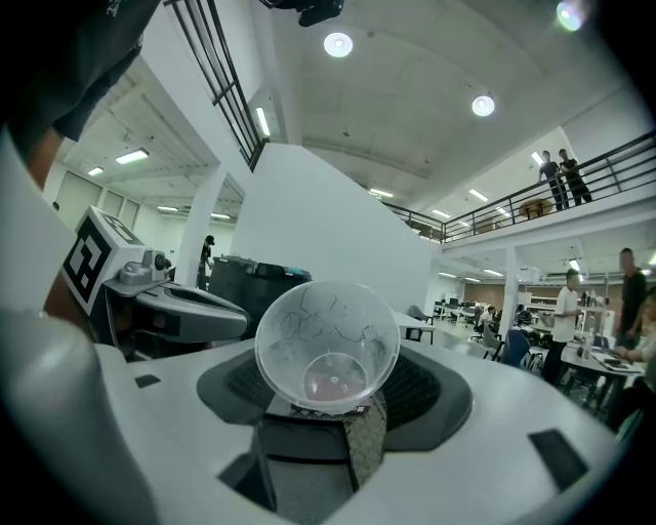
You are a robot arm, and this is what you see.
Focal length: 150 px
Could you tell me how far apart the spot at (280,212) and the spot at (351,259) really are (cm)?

roughly 150.8 centimeters

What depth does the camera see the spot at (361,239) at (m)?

Its depth is about 2.734 meters.

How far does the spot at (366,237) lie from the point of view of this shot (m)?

It's about 2.749 meters away.

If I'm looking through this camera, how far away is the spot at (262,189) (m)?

Looks like 2.641 meters.

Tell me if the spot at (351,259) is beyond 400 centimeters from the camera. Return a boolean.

False

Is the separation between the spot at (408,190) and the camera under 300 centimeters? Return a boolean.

False

